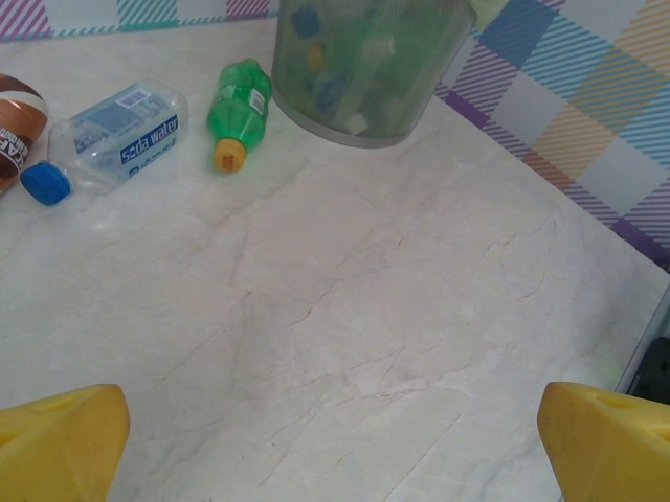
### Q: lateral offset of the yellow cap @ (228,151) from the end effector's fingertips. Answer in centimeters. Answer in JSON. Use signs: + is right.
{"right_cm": -10}

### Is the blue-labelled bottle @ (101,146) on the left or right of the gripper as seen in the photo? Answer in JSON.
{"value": "left"}

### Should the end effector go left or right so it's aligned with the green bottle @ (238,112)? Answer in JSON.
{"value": "left"}

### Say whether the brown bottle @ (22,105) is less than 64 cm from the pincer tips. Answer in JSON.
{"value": true}

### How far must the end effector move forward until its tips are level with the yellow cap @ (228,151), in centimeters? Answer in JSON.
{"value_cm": 33}

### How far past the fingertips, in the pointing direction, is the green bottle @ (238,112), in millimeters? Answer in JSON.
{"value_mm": 361}

